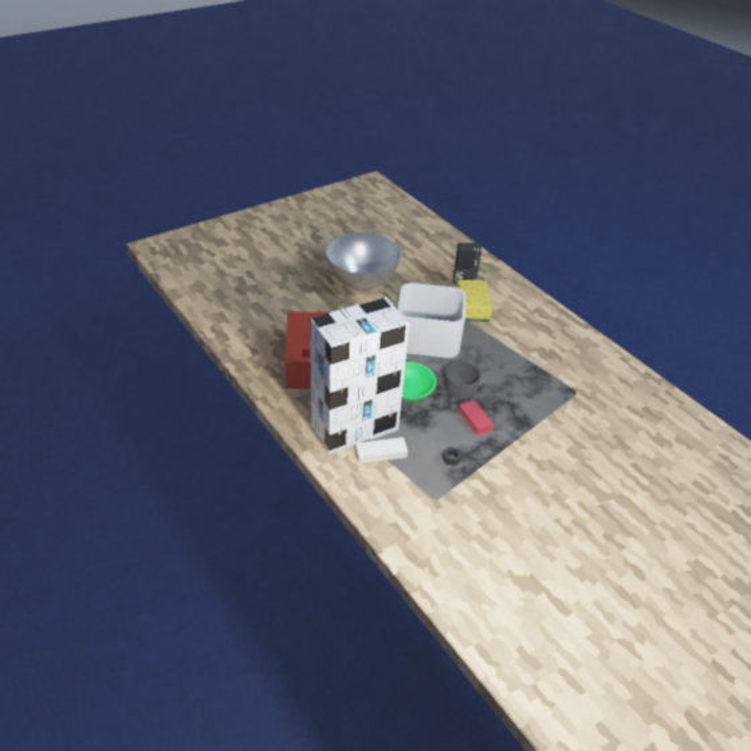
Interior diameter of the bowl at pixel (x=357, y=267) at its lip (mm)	140
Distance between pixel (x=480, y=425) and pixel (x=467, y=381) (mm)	113
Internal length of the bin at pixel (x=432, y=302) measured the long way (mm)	108
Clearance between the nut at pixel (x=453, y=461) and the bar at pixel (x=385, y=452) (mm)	54
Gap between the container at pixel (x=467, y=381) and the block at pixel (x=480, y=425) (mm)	18
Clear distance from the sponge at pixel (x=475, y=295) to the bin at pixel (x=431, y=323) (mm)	13
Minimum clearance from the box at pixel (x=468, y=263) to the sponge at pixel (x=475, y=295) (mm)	25
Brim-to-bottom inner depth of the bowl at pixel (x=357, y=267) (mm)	66
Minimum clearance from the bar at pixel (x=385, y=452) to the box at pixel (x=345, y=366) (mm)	8
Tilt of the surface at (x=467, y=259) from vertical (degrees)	0
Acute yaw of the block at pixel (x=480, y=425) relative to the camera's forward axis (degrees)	28
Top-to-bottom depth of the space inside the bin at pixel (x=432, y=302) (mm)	73
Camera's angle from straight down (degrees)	47
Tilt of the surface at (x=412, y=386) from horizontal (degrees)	2
